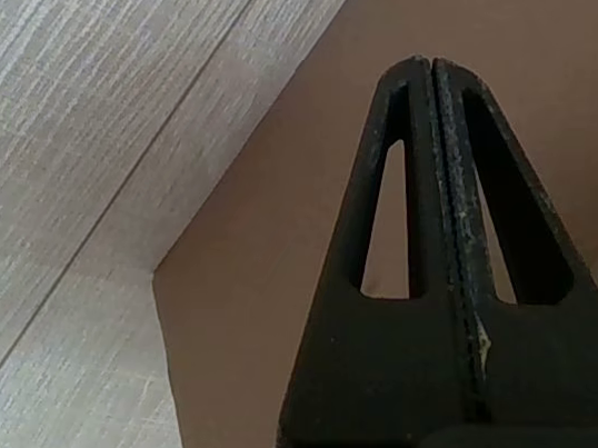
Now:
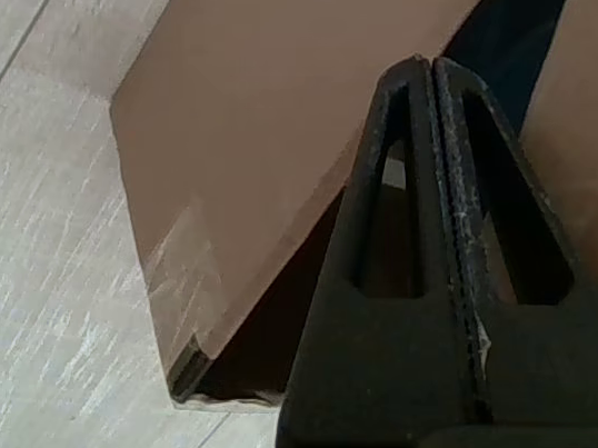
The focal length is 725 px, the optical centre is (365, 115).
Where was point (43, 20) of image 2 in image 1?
[136, 179]
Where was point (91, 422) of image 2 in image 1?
out of view
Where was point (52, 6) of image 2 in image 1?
[147, 164]
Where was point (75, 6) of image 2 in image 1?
[171, 162]
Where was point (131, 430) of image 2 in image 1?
out of view
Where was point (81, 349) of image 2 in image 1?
out of view
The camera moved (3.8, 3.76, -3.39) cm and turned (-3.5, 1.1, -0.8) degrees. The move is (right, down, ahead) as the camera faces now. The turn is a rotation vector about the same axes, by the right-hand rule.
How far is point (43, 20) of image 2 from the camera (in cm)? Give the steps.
In image 1: (136, 179)
Lens distortion: small
Without the rotation = (136, 179) rotated by (3.5, -1.1, 0.8) degrees = (121, 132)
Shift in y = 132 - 20 = 112 px
Pixels from centre = 132 - 115 = 17 px
Depth = (focal length * move down - pixels from centre * move ahead) / shift = (725 * 3.76 - 17 * (-3.39)) / 112 = (2726 - (-57.63)) / 112 = 2783.63 / 112 = 24.9 cm
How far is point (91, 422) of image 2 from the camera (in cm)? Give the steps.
In image 1: out of view, so can't triangulate
Depth ~ 38.7 cm
